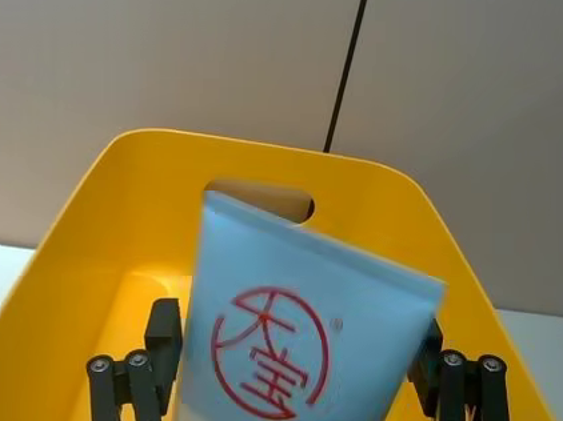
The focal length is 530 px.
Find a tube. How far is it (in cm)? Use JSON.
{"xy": [300, 316], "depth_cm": 14.8}
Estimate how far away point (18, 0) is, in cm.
31.4
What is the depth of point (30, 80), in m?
0.339
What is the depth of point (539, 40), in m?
0.329
